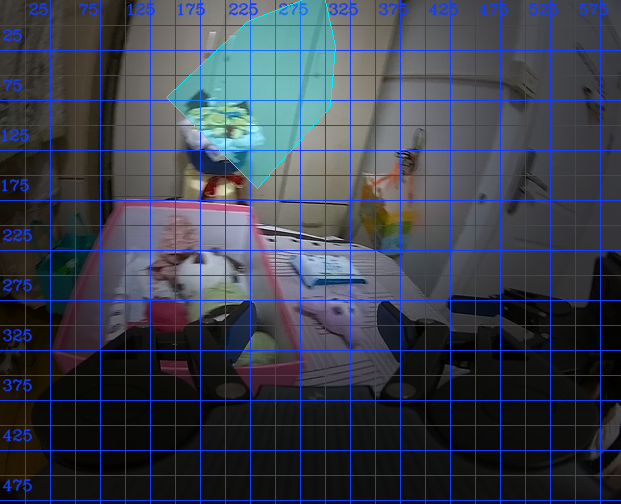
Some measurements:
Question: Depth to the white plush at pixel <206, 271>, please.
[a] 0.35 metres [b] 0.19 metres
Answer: a

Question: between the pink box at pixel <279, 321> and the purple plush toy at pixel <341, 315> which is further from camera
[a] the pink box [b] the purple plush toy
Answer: b

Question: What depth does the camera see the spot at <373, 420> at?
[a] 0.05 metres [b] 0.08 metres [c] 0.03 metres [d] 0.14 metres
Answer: a

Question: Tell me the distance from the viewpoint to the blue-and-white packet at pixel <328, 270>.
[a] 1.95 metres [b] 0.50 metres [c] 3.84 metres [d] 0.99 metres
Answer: b

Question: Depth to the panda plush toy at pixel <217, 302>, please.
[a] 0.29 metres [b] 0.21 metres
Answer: a

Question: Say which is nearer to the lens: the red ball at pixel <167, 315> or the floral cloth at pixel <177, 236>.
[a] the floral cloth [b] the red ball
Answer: b

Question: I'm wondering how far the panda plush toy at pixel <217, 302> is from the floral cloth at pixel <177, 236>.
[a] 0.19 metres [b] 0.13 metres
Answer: b

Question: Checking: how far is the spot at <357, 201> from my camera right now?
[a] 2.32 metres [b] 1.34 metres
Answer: b

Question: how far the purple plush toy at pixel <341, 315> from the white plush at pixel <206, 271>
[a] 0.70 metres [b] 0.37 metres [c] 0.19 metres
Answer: c

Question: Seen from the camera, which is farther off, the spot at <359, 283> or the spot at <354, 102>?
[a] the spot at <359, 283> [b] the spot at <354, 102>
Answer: b

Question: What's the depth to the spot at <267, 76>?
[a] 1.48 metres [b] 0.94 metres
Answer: b

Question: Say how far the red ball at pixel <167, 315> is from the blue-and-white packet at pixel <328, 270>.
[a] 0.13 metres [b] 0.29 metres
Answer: b

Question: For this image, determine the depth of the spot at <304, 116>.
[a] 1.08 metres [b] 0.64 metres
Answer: a

